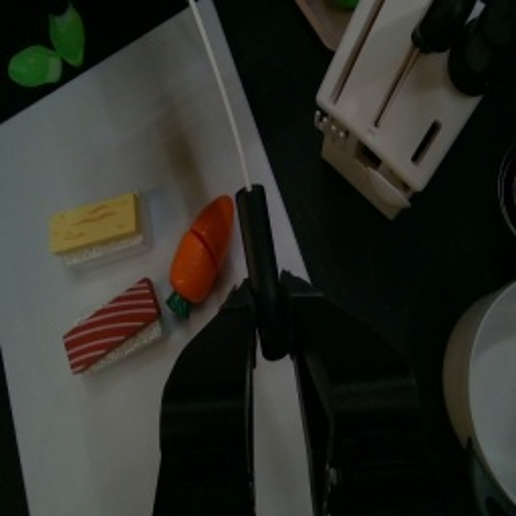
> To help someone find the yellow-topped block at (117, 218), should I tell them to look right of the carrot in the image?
No
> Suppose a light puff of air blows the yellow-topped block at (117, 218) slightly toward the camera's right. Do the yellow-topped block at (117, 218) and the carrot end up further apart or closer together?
Closer together
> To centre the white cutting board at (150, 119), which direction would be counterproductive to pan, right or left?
Right
